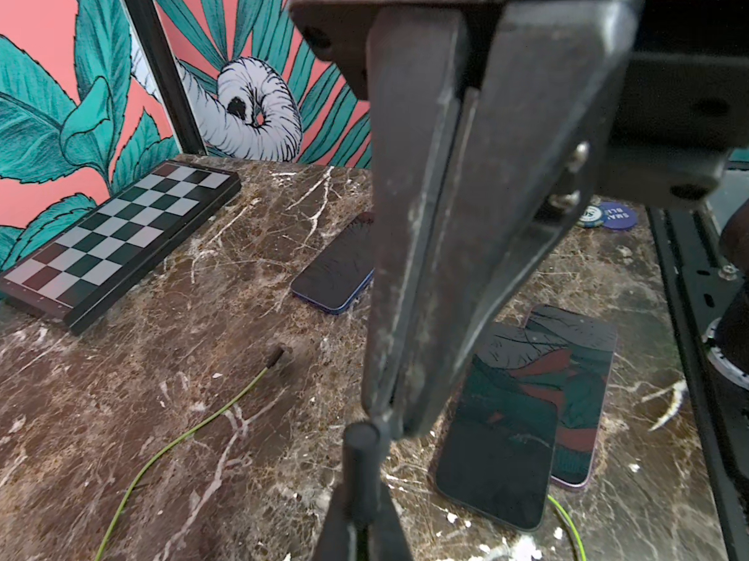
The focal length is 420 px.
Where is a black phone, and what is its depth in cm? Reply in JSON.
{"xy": [492, 471], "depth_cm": 29.3}
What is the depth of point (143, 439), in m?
0.346
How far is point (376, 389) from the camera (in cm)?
8.6
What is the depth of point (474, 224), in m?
0.074
